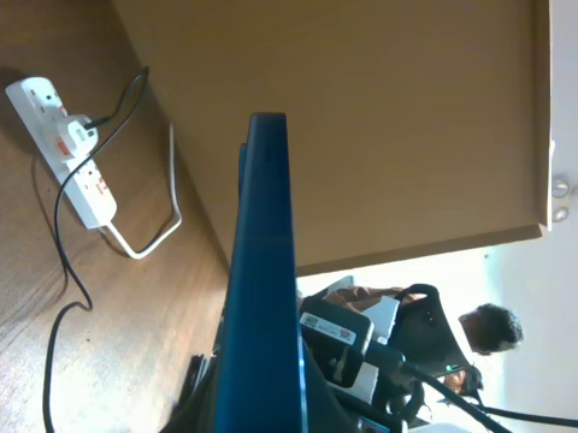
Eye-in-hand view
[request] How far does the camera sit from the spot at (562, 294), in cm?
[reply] Maybe 300.0 cm.
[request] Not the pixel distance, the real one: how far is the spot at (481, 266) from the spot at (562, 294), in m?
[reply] Just about 0.656 m.
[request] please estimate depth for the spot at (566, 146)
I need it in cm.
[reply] Approximately 254.8 cm.
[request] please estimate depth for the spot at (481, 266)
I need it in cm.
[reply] I'd say 298.5 cm.
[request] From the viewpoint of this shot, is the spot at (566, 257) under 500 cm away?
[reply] Yes.
